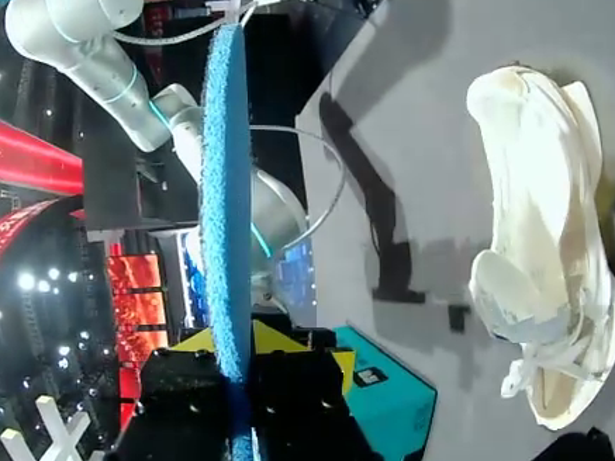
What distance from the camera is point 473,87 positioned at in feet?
0.523

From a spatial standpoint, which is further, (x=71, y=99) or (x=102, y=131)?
(x=71, y=99)

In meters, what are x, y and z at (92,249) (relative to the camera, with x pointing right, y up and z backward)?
(-4.644, -0.486, -5.266)

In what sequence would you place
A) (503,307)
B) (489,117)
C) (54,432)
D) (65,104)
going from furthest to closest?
(65,104)
(54,432)
(489,117)
(503,307)

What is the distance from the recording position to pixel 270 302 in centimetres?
34.2

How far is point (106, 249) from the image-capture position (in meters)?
5.401

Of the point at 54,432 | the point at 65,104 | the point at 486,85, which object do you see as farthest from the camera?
the point at 65,104

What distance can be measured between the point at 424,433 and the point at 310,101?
83.1cm

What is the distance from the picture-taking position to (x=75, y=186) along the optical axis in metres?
4.364

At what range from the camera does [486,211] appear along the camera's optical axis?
0.973ft

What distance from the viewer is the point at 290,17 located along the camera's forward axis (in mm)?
2415

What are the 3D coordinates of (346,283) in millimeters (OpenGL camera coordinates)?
(98, -128, -719)

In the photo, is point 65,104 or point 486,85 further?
point 65,104

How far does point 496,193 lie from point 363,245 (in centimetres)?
42.7

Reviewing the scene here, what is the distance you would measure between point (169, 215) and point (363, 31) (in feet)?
7.348

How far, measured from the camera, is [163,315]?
5803 millimetres

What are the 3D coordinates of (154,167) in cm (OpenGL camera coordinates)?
(-128.0, 52.7, -223.2)

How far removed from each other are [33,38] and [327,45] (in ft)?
7.698

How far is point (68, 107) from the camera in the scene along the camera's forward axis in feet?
15.077

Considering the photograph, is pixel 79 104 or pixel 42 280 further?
pixel 79 104

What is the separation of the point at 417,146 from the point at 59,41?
19.87 inches

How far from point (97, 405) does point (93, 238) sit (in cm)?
388.2

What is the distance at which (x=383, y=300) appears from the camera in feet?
1.802
